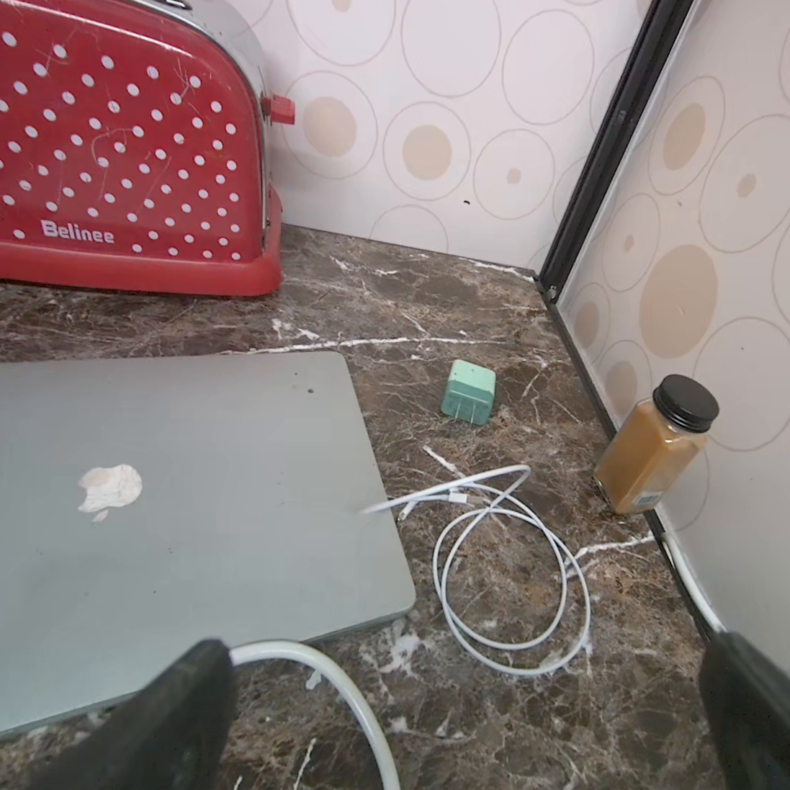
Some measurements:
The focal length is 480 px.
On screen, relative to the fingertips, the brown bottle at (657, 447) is higher.
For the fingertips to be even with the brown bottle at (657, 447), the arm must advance 22.5 cm.
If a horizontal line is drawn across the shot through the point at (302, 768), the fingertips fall above it.
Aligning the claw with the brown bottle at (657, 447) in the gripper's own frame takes 13.2 cm right and 10.0 cm down.
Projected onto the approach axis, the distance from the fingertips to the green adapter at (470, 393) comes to 29.2 cm.
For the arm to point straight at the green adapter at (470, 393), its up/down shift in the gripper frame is 9.5 cm down.
